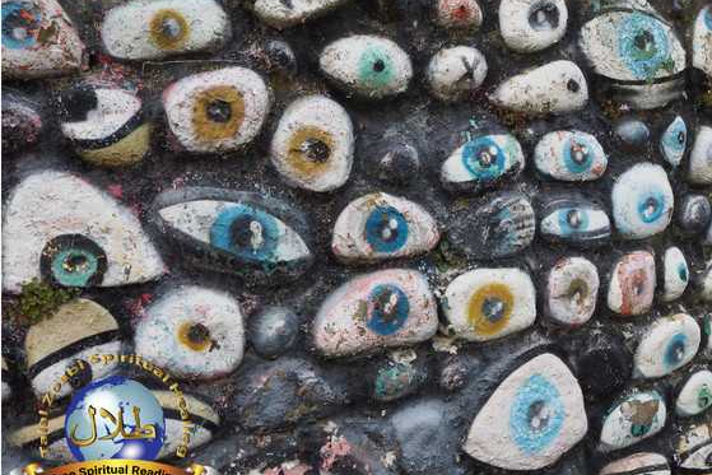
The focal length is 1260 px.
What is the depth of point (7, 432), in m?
1.157
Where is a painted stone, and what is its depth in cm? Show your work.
Pixel: (529, 417)
Edges: (478, 460), (573, 377)
Apparent size = sqrt((573 - 478)**2 + (460 - 377)**2) = 126 px
Real size ~ 13.8 cm
Depth = focal length * real size / apparent size = 1260 * 13.8 / 126 = 138.0 cm
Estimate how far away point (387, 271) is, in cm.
129.7
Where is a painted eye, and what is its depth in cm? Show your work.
Pixel: (234, 232)
Edges: (153, 208), (311, 254)
Apparent size = sqrt((311 - 153)**2 + (254 - 208)**2) = 165 px
Real size ~ 16.0 cm
Depth = focal length * real size / apparent size = 1260 * 16.0 / 165 = 122.2 cm
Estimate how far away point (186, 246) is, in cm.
120.3
